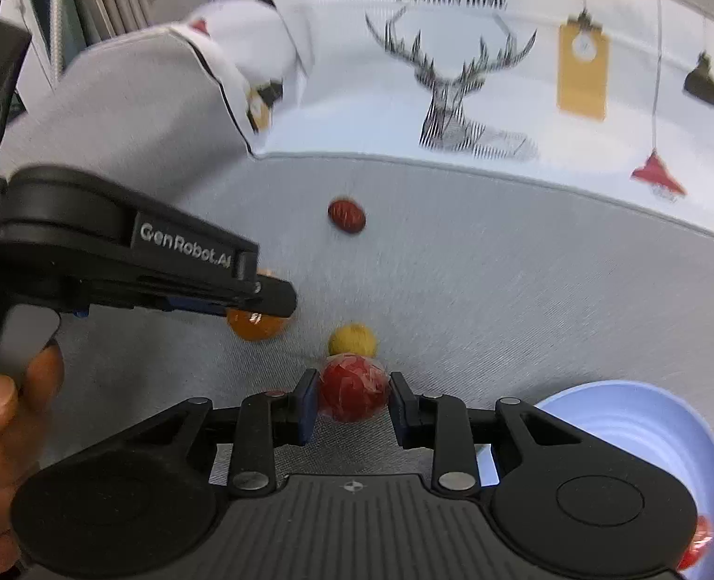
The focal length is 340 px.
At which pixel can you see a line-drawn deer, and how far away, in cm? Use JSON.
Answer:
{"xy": [456, 90], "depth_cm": 33.9}

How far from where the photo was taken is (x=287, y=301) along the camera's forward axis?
0.166m

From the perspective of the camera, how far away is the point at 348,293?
0.758ft

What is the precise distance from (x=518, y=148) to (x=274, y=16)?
1.037 ft

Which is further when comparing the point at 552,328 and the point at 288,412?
the point at 552,328

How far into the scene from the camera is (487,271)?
22.8 centimetres

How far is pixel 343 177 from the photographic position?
1.014ft

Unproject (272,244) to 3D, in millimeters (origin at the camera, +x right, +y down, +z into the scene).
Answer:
(-65, -35, 267)

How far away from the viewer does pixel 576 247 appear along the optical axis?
0.754 ft

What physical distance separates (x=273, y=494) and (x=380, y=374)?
0.085m

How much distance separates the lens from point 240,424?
0.079 m

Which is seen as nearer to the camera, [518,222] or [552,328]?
[552,328]

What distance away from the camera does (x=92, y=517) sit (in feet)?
0.119

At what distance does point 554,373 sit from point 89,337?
0.347 meters

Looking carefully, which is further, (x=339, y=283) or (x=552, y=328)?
(x=339, y=283)

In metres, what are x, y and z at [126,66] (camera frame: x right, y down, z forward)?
(-0.191, -0.188, 0.201)

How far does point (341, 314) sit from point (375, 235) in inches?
2.83

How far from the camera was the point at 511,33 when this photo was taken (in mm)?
286
